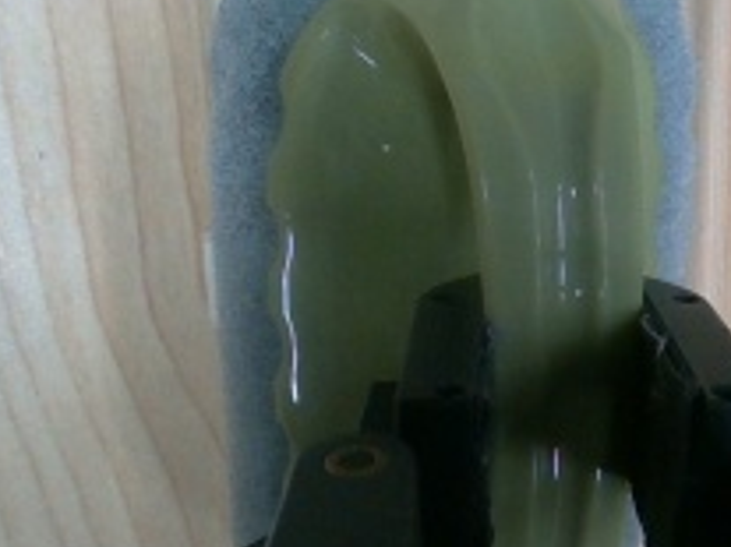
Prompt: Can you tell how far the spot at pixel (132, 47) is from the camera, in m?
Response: I'd say 0.141 metres.

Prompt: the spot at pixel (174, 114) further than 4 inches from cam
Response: yes

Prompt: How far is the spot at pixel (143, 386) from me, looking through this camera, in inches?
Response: Depth: 6.1 inches.

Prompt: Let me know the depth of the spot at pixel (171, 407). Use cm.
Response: Estimated at 15.7 centimetres.

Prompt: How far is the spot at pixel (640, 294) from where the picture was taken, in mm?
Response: 94 millimetres.

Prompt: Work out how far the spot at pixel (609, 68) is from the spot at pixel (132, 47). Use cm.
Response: Around 8.6 centimetres.

